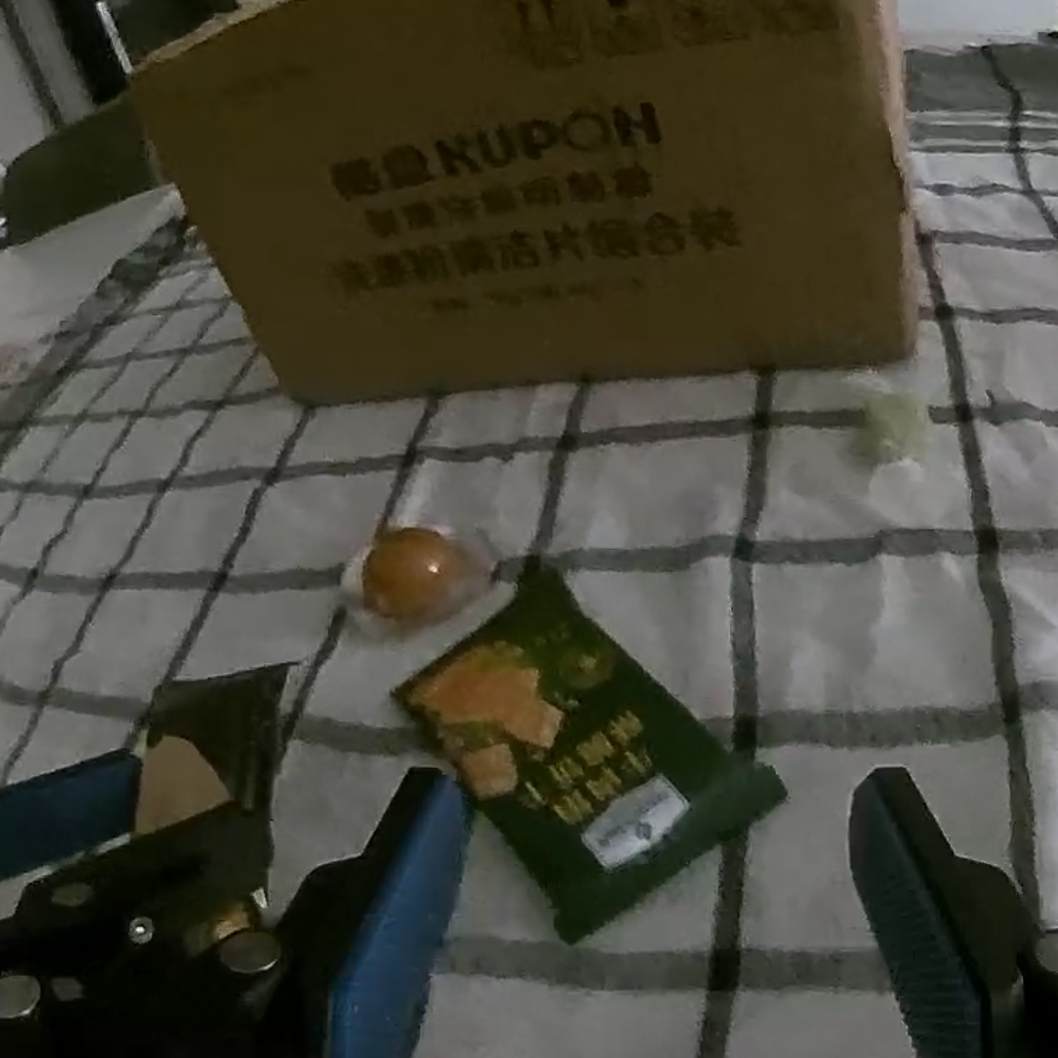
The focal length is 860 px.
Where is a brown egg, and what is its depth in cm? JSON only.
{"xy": [415, 577], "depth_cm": 22.7}
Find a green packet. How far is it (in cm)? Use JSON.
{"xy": [592, 772], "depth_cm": 17.3}
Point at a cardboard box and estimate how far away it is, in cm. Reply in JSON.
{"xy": [600, 129], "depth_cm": 21.1}
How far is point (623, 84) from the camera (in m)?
0.200
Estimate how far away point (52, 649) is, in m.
0.259
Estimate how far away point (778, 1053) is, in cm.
13.6
